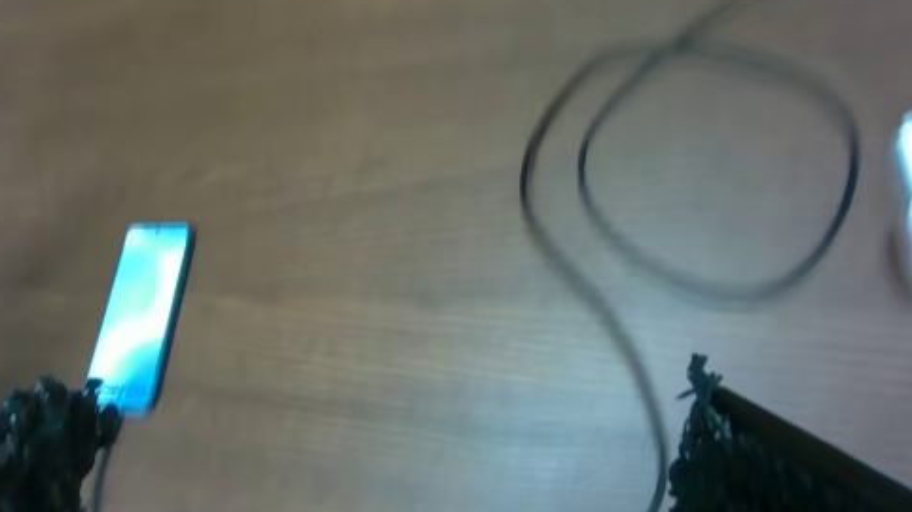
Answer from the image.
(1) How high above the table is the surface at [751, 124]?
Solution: Approx. 0.000 metres.
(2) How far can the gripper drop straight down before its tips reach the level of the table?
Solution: Approx. 0.339 metres.
